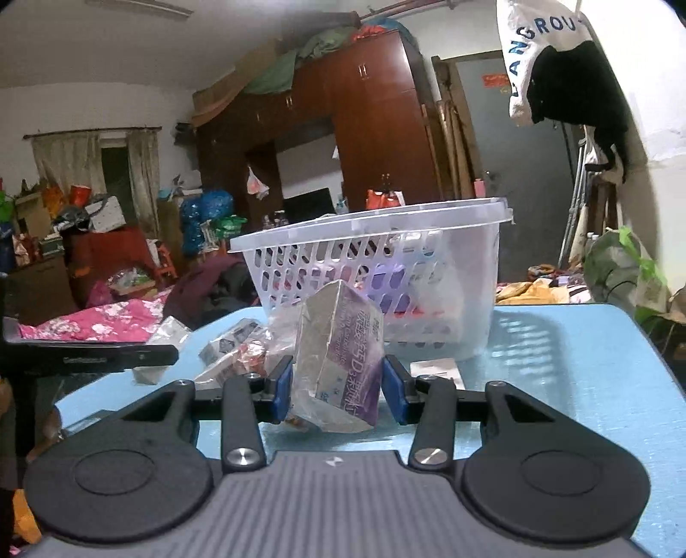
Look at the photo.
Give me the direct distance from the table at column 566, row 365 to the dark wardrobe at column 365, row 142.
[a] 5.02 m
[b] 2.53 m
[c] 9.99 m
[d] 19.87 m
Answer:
[b]
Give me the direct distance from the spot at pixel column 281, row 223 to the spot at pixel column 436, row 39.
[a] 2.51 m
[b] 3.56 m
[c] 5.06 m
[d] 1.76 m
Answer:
[a]
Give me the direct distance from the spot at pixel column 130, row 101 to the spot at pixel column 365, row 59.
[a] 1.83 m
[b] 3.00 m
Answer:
[b]
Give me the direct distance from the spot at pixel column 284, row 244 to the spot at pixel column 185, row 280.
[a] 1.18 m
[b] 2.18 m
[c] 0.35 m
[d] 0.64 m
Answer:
[a]
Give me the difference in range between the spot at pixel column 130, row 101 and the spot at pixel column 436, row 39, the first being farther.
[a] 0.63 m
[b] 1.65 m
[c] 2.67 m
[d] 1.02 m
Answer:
[a]
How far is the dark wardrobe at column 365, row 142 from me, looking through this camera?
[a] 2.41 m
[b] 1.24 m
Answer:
[a]
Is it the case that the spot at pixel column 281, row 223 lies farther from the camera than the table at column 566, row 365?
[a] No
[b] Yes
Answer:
[b]
